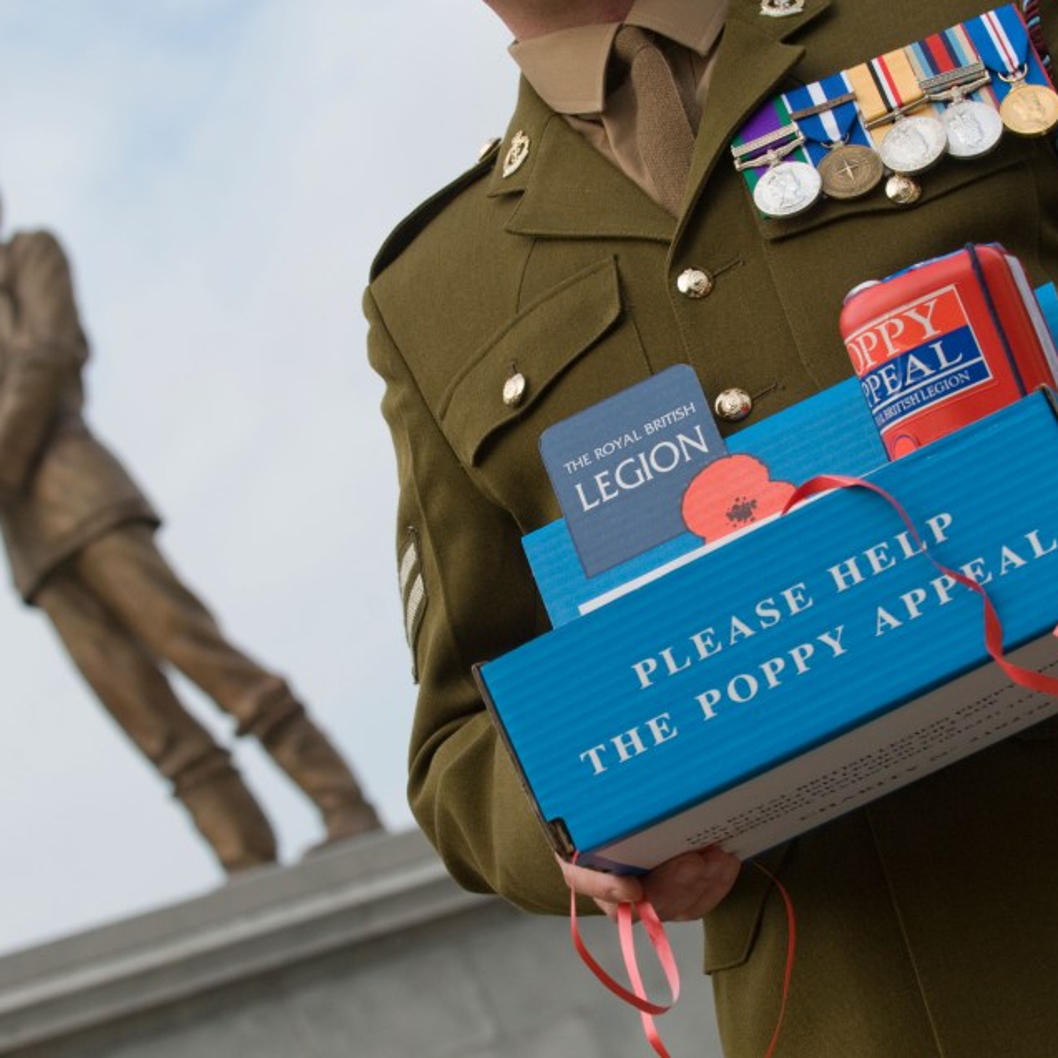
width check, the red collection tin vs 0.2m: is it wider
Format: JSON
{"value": false}
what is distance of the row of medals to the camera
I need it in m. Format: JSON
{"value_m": 1.69}
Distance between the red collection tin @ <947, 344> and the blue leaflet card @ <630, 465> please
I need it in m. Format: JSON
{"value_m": 0.18}
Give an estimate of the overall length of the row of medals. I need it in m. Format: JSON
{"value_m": 0.16}
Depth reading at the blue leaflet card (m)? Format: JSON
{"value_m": 1.58}
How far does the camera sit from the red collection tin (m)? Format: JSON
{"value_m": 1.49}
